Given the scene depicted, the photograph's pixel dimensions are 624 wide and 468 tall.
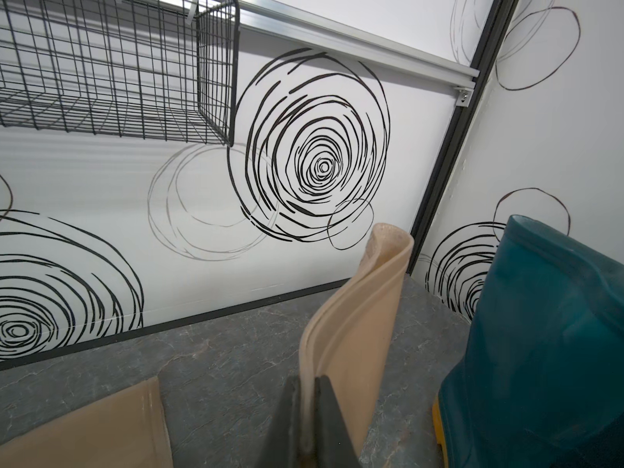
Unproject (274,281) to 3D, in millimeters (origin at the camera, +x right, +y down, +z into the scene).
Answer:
(-77, 91, 535)

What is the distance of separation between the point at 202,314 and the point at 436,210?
571 mm

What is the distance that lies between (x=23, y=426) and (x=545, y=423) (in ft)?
1.691

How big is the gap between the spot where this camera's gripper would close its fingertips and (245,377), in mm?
322

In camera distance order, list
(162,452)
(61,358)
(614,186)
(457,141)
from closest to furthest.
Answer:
(162,452) → (61,358) → (614,186) → (457,141)

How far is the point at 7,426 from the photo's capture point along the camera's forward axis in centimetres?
27.9

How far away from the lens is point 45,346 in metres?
0.374

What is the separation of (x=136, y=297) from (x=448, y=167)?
665 mm

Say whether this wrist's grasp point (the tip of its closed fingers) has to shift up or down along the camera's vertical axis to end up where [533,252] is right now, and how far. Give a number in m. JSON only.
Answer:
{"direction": "up", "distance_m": 0.035}

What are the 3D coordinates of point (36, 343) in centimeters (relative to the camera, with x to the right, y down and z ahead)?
(-39.6, 14.8, 36.8)

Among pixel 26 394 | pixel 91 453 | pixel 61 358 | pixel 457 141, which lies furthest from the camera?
pixel 457 141

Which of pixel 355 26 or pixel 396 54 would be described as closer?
pixel 355 26

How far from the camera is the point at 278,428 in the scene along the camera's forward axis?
6.8 cm

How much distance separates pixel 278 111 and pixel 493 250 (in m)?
0.503

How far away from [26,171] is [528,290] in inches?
21.59

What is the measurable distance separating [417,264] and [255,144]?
533mm

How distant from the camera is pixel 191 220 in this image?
0.409m

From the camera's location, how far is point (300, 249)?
21.13 inches

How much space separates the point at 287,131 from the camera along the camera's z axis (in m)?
0.419

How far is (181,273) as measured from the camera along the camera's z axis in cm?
43.7

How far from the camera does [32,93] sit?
25.4 centimetres

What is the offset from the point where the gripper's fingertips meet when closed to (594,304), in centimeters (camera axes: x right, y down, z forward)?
(19.9, -0.5, 9.1)

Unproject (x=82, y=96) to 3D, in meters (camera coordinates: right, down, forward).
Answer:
(-0.244, -0.136, 0.274)

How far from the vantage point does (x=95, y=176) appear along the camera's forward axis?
1.079 ft

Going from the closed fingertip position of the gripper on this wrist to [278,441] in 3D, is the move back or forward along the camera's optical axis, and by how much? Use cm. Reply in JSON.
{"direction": "back", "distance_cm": 3.1}

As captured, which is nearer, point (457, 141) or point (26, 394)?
point (26, 394)

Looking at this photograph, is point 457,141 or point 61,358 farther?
point 457,141
